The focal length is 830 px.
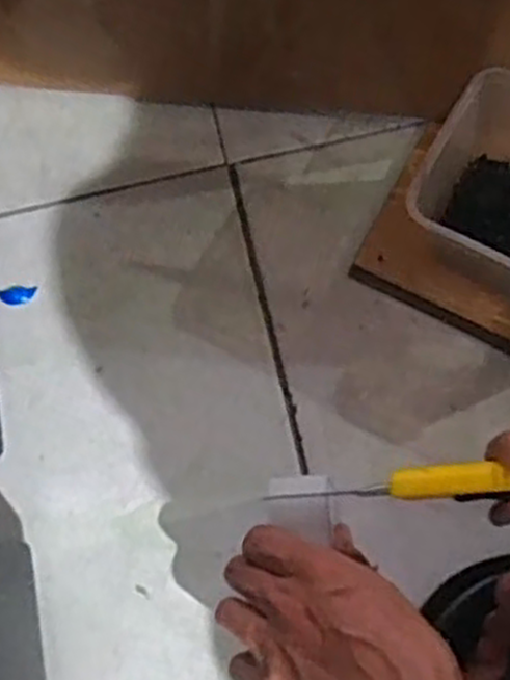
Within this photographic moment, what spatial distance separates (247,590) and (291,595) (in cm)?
2.9

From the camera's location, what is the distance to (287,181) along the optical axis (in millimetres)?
572

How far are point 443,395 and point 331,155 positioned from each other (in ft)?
0.607

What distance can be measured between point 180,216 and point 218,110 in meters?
0.083

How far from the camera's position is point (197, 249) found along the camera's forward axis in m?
0.563

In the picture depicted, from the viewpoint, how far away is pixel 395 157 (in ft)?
1.868

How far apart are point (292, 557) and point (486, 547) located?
13.6 cm

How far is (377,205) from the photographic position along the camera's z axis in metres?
0.562

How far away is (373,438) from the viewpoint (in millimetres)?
523

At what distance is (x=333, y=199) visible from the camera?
56.4cm

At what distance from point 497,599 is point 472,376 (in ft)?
0.442

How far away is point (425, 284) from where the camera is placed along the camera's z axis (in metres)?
0.537

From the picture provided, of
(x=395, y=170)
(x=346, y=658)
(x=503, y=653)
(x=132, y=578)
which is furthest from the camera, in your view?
(x=395, y=170)

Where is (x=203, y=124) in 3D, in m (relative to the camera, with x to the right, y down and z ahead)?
(-0.037, -0.154, 0.585)

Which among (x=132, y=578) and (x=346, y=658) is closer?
(x=346, y=658)

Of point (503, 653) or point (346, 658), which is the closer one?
point (346, 658)

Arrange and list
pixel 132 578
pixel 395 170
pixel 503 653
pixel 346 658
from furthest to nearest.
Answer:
pixel 395 170 → pixel 132 578 → pixel 503 653 → pixel 346 658

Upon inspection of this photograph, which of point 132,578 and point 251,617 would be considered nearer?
point 251,617

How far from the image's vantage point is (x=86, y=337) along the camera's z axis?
55.4 cm

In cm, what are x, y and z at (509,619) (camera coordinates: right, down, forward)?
(13.9, 15.0, 45.3)

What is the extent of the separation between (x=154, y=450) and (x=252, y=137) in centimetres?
22.5

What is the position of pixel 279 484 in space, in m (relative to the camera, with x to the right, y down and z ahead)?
(0.014, 0.076, 0.452)

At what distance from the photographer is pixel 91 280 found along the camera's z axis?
56.4 centimetres
